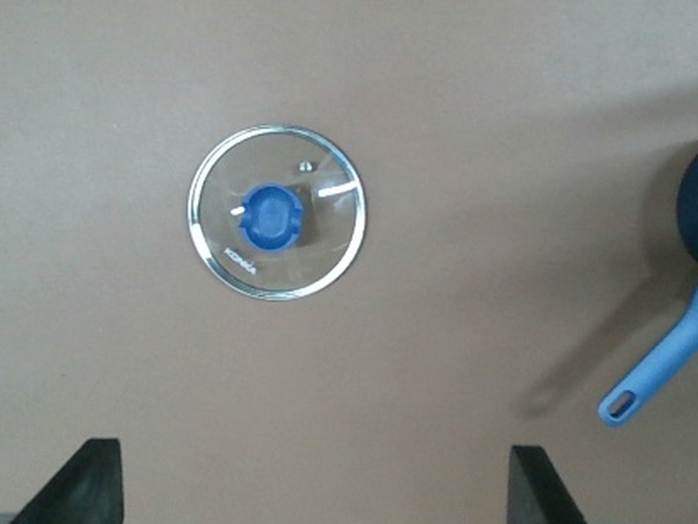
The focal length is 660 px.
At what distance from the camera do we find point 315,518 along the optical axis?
0.696m

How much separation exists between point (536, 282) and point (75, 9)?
1.715ft

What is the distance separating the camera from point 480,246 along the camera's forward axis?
2.144ft

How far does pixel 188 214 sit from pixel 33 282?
6.78 inches

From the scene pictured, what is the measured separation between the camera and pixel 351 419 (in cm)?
68.0

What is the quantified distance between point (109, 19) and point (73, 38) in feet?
0.128

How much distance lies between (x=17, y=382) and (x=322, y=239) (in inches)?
13.53

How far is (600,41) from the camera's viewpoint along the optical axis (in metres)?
0.623

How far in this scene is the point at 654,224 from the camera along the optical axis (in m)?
0.649

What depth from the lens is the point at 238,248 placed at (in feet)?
2.145

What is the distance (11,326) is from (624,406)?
59.4 cm

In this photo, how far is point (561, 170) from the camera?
0.642 metres

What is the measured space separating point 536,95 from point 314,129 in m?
0.219

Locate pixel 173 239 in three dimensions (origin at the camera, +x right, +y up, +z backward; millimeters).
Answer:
(-173, 22, -653)

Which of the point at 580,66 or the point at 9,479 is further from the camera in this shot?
the point at 9,479

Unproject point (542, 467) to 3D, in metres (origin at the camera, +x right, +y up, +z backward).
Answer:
(0.040, -0.043, -0.138)

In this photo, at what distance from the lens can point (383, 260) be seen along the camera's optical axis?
0.656m

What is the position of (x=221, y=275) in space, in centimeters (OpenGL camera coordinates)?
(-12.7, -1.3, -65.7)

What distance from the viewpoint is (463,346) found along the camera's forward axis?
0.669 metres

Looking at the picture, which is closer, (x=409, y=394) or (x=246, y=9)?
(x=246, y=9)

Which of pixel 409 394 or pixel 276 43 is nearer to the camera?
pixel 276 43
